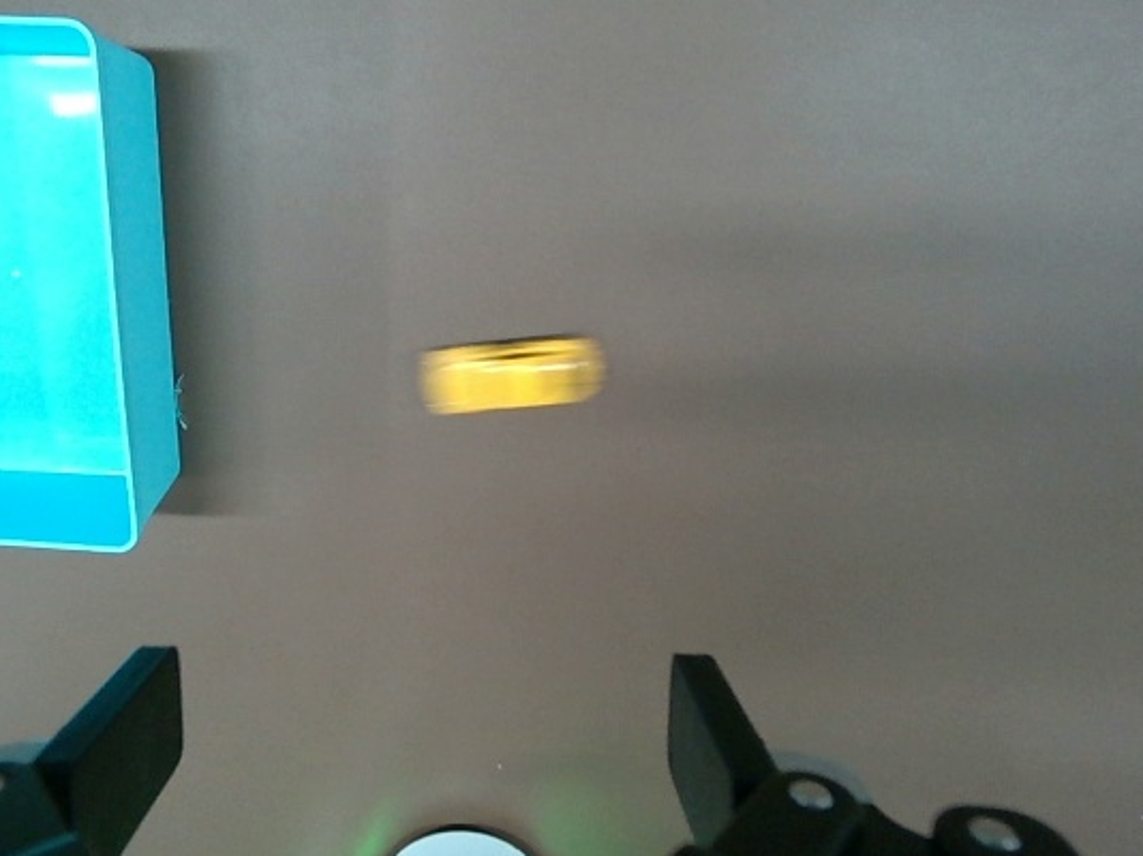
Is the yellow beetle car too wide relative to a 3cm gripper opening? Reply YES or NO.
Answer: YES
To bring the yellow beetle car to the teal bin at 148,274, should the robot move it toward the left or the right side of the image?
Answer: left
